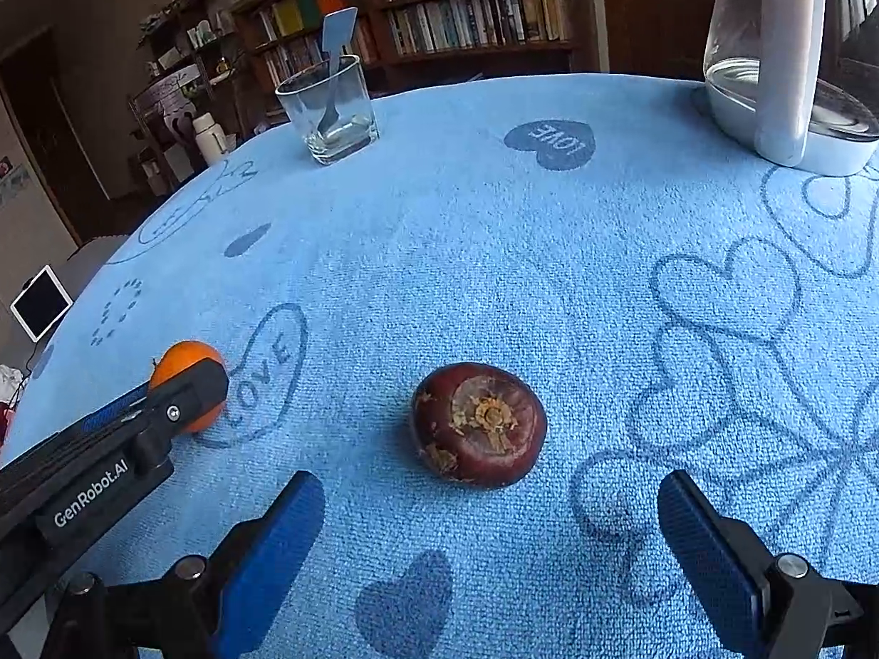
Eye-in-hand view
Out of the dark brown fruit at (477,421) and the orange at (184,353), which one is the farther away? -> The orange, it's more distant.
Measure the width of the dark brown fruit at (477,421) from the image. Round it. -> Around 4 cm across.
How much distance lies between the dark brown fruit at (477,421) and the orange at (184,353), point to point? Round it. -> approx 12 cm
